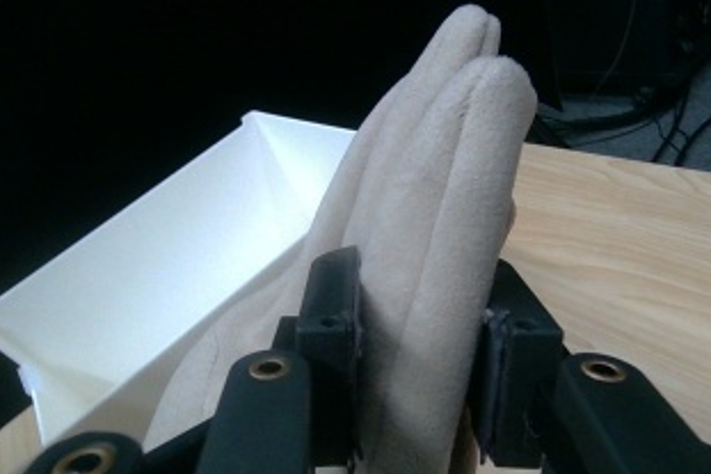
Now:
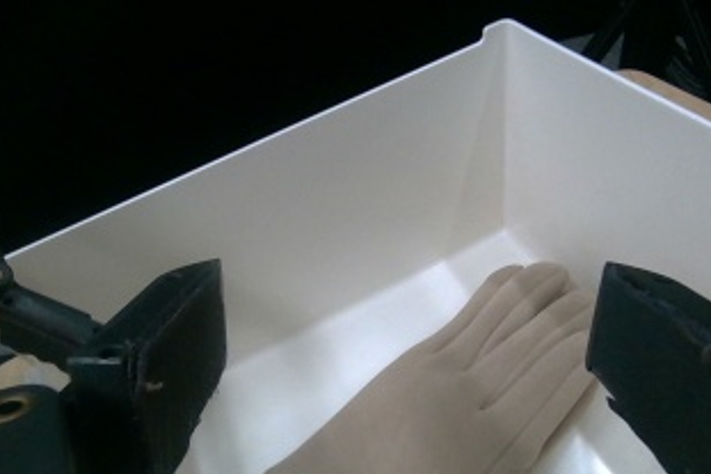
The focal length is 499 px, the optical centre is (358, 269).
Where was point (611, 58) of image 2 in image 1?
hidden
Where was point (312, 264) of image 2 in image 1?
[191, 277]
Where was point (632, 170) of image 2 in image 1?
[321, 160]
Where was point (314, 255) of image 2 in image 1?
[190, 270]
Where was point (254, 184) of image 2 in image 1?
[136, 230]
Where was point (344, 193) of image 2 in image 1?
[194, 226]
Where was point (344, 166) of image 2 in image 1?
[188, 209]
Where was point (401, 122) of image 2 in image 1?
[213, 177]
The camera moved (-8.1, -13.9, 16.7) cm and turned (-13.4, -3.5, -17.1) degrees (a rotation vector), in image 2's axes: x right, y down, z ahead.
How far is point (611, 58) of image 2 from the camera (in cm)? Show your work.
Same point in image 1: hidden, so can't triangulate
Depth by eye ~ 131.9 cm
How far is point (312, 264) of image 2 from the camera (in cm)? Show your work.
Same point in image 1: (191, 277)
Lens distortion: small
With the camera's turn undone = (191, 277) rotated by (13.4, 3.5, 17.1) degrees = (241, 115)
Shift in y = 115 - 264 = -149 px
Pixels from centre = 115 - 269 = -154 px
Depth = (focal length * move down - pixels from centre * move ahead) / shift = (499 * (-13.9) - (-154) * 16.7) / (-149) = (-6936.1 - (-2571.8)) / (-149) = -4364.3 / (-149) = 29.3 cm
